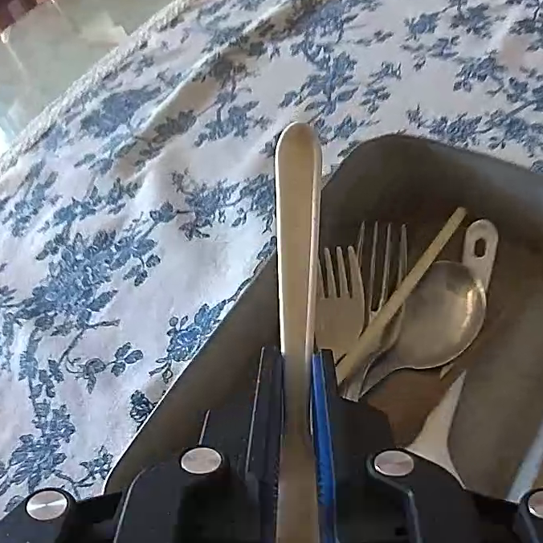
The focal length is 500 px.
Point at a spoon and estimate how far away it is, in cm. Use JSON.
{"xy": [443, 312], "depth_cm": 20.1}
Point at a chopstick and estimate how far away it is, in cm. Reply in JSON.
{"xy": [430, 255], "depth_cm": 21.6}
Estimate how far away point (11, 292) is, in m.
0.285
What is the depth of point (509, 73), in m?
0.314
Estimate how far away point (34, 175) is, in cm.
36.0
